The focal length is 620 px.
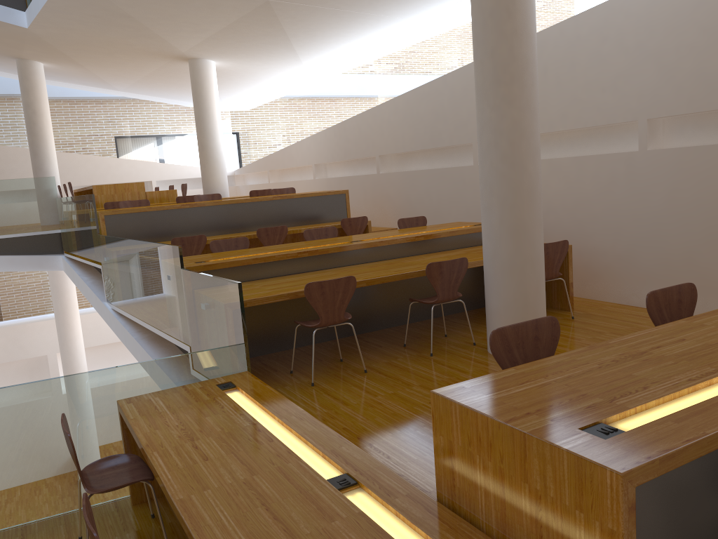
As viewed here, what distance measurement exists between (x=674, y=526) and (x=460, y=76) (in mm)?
6396

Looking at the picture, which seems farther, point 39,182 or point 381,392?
point 39,182

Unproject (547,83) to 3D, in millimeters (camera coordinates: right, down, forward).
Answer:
(1869, -1834, 6150)

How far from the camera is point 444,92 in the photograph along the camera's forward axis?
7.57m

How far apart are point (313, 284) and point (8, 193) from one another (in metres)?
6.65

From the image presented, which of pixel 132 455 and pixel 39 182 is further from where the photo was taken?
pixel 39 182

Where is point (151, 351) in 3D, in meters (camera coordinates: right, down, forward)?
(-1.91, 0.76, 5.74)

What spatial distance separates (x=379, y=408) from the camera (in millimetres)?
3643

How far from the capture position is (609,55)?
217 inches

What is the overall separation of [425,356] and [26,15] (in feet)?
25.2

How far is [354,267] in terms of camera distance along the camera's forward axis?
5234 mm

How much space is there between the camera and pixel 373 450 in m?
3.08

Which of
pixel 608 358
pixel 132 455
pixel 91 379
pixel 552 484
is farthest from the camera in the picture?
pixel 91 379

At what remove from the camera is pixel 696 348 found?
2.33m

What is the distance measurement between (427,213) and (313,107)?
3.86m

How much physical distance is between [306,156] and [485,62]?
24.1 ft

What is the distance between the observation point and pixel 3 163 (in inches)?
492

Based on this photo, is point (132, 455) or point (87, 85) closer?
point (132, 455)

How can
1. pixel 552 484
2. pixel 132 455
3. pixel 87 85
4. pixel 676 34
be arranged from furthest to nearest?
pixel 87 85 → pixel 676 34 → pixel 132 455 → pixel 552 484

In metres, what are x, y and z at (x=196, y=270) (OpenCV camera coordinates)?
(-1.23, 0.01, 4.69)

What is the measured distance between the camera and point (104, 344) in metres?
14.1

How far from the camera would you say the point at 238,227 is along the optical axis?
25.4 feet

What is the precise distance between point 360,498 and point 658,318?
173 cm
